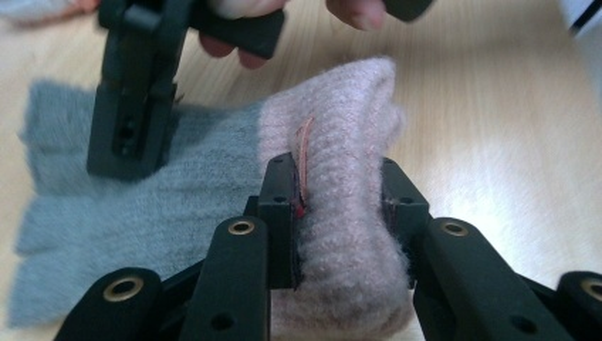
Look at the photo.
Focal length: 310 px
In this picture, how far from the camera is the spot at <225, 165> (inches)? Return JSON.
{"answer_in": 4.6}

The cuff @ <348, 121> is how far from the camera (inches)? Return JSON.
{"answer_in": 3.7}

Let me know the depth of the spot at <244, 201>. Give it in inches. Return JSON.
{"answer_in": 4.2}

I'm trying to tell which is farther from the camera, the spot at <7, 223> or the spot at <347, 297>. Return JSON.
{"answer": "spot at <7, 223>"}

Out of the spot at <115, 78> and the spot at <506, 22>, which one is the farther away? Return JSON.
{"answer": "spot at <506, 22>"}

